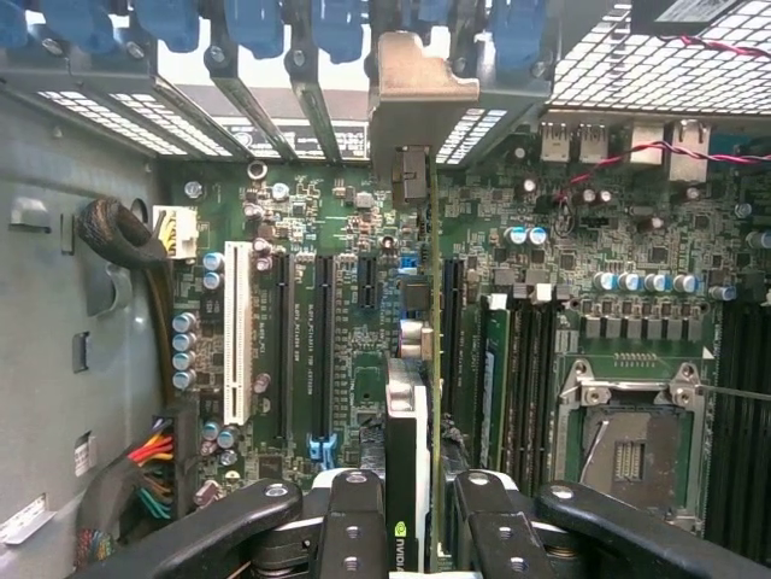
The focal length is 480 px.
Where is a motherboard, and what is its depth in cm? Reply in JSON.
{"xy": [584, 292], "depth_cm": 23.5}
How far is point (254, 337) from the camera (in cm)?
23.2
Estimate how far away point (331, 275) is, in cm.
22.4
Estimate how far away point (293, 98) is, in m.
0.137
